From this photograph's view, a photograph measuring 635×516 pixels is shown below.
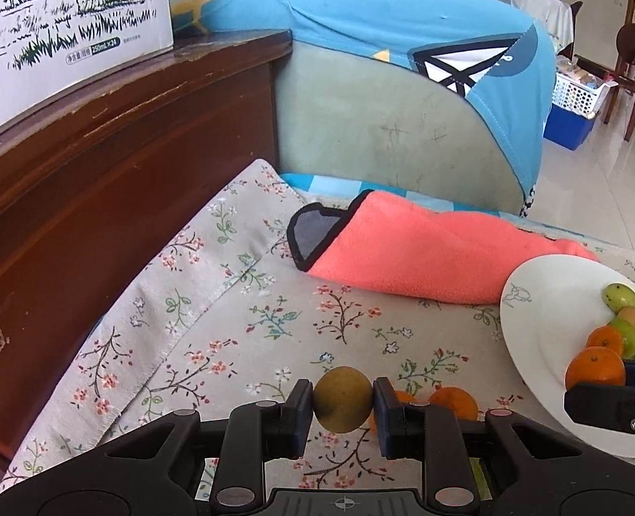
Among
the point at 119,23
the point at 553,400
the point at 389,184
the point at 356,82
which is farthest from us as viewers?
the point at 389,184

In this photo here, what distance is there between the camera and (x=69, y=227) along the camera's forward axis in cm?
21.0

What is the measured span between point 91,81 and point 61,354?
0.678ft

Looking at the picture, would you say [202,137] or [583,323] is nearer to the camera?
[583,323]

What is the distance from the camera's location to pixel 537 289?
0.276m

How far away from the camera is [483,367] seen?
0.236 meters

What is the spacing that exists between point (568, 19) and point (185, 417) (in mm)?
2664

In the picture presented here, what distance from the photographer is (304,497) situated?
56 mm

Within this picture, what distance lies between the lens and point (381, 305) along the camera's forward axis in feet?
0.937

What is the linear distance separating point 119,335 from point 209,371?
7.0cm

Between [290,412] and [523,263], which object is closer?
[290,412]

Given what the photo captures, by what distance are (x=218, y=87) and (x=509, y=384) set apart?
34.5 cm

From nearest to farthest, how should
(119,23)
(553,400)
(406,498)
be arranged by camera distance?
1. (406,498)
2. (553,400)
3. (119,23)

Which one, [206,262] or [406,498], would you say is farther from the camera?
[206,262]

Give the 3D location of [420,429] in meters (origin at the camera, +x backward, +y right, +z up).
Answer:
(-0.094, 0.028, -0.047)

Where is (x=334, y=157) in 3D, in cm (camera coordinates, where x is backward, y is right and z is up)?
(-45.9, 2.0, 12.7)

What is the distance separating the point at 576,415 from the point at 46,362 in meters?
0.309

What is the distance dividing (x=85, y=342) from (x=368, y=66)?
37.7 cm

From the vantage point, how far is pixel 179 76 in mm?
249

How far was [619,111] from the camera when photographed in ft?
6.309

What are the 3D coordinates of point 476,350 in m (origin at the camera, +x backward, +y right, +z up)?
(-0.248, 0.115, -0.066)

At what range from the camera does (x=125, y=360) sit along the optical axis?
227mm

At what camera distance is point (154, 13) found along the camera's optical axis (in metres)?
0.267
